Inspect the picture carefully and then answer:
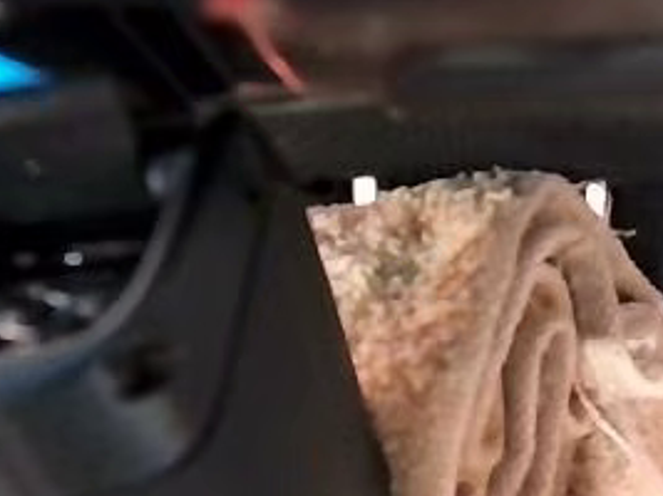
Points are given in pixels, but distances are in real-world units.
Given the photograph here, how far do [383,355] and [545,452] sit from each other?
0.027 m

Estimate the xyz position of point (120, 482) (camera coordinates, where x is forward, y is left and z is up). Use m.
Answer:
(0.059, 0.016, -0.018)

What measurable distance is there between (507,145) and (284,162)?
2.1cm

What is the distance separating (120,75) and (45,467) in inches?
1.13

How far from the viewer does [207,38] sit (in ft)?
0.197

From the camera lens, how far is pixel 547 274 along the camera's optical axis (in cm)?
9.2

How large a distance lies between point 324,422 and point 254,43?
34 millimetres

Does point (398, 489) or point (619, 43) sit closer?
point (619, 43)

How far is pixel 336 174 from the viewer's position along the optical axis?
0.277 feet

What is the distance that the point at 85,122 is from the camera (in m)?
0.061

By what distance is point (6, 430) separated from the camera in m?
0.056

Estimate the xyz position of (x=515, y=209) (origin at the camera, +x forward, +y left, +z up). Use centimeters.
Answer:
(8.5, -2.1, 0.4)

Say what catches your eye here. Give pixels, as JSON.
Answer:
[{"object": "cloth", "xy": [537, 467]}]

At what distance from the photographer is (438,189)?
8.9 cm

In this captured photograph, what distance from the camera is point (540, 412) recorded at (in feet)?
0.311

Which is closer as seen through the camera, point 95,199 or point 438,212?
point 95,199

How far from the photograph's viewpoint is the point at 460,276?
0.085m
